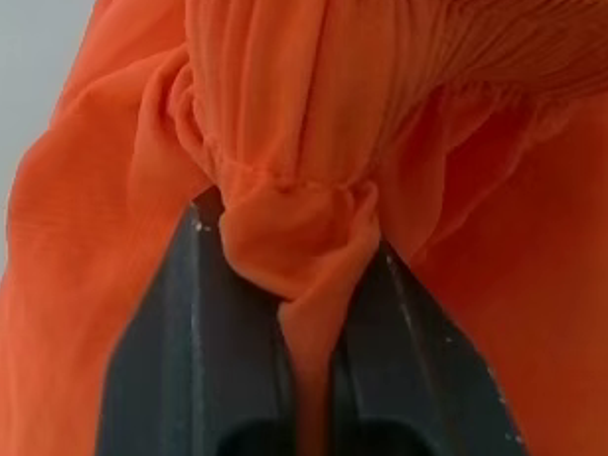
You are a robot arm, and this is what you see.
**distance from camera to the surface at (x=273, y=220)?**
6.8 cm

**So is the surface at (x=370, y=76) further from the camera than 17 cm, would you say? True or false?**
false

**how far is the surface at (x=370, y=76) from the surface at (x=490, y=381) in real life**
2.8 cm

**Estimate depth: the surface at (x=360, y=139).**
6.9 cm

